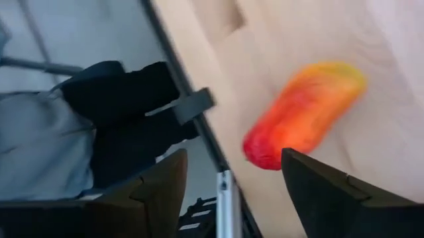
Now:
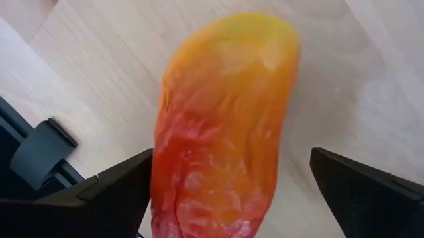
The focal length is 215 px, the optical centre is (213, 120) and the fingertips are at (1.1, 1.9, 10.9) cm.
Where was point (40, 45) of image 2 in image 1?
[217, 48]
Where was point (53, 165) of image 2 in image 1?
[198, 113]
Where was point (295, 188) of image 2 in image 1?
[336, 150]
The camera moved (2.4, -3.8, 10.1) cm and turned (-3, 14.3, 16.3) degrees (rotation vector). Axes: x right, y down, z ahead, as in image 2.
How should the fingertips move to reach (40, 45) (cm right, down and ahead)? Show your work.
Match in image 1: (217, 48)
Lens distortion: small
With the camera's turn undone = (217, 48) rotated by (3, -14.3, -16.3) degrees = (139, 42)
Shift in x = 139 - 40 = 99 px
Pixels from centre = 139 - 213 = -74 px
Depth = (focal length * move right - pixels from centre * move ahead) / shift = (215 * 2.4 - (-74) * 10.1) / 99 = (516 - (-747.4)) / 99 = 1263.4 / 99 = 12.8 cm
Right of the camera = (x - centre x) * depth / focal length = (40 - 213) * 12.8 / 215 = -10.3 cm
Down from the camera = (y - centre y) * depth / focal length = (45 - 120) * 12.8 / 215 = -4.5 cm
Offset = (right, down, depth) - fingertips = (-10.3, -4.5, 12.8) - (1.1, 1.9, 10.9) = (-11.4, -6.4, 1.9) cm
Would closing now pinch that exact spot? no
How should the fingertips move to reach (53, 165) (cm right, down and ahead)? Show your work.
Match in image 1: (198, 113)
Lens distortion: small
With the camera's turn undone = (198, 113) rotated by (3, -14.3, -16.3) degrees = (139, 114)
Shift in x = 139 - 53 = 86 px
Pixels from centre = 139 - 213 = -74 px
Depth = (focal length * move right - pixels from centre * move ahead) / shift = (215 * 2.4 - (-74) * 10.1) / 86 = (516 - (-747.4)) / 86 = 1263.4 / 86 = 14.7 cm
Right of the camera = (x - centre x) * depth / focal length = (53 - 213) * 14.7 / 215 = -10.9 cm
Down from the camera = (y - centre y) * depth / focal length = (165 - 120) * 14.7 / 215 = 3.1 cm
Offset = (right, down, depth) - fingertips = (-10.9, 3.1, 14.7) - (1.1, 1.9, 10.9) = (-12.0, 1.2, 3.8) cm
Would closing now pinch that exact spot? no
